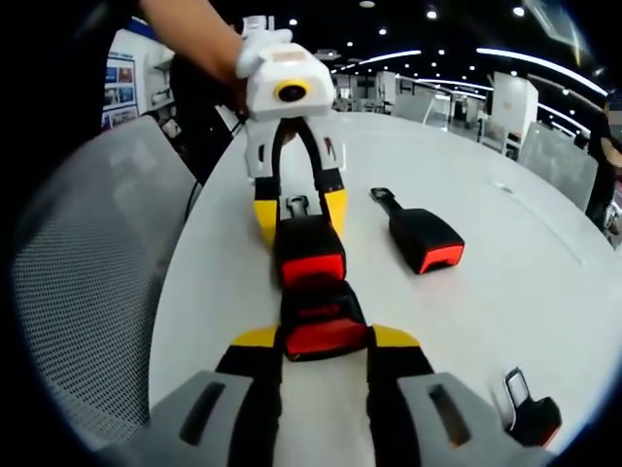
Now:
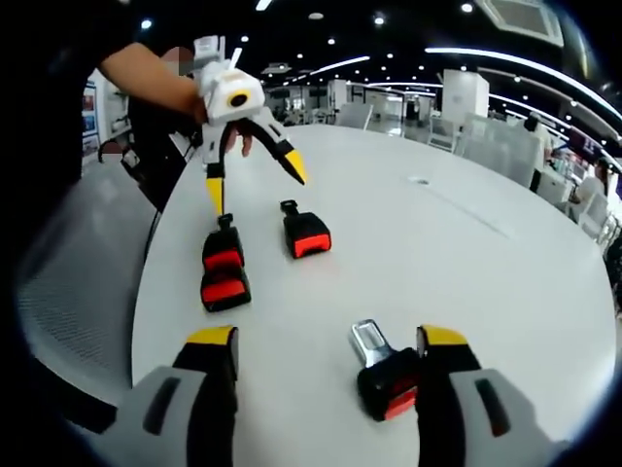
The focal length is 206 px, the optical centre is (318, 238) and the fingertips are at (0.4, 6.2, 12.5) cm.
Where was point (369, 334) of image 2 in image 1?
[517, 388]
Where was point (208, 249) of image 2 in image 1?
[284, 248]
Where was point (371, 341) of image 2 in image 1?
[516, 395]
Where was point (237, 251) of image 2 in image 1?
[341, 257]
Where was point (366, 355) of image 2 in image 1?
[513, 414]
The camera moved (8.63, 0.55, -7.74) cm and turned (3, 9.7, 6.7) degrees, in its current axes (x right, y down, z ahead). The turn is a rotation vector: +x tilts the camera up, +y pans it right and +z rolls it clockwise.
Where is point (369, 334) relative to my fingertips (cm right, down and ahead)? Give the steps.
In image 1: (517, 388)
Lens distortion: too large to triangulate
Depth by eye ≈ 15.6 cm
Right of the camera ≈ 4.4 cm
Down from the camera ≈ 8.0 cm
From the fingertips = (right, down, depth) - fingertips = (4.4, 8.0, 15.6) - (0.4, 6.2, 12.5) = (4.0, 1.8, 3.1) cm
If I closed now, would that point be between the fingertips? no
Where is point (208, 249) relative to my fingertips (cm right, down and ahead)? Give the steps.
In image 1: (284, 248)
Lens distortion: too large to triangulate
Depth by eye ≈ 21.7 cm
Right of the camera ≈ -12.9 cm
Down from the camera ≈ 1.2 cm
From the fingertips = (right, down, depth) - fingertips = (-12.9, 1.2, 21.7) - (0.4, 6.2, 12.5) = (-13.3, -5.0, 9.2) cm
If I closed now, would that point be between the fingertips? no
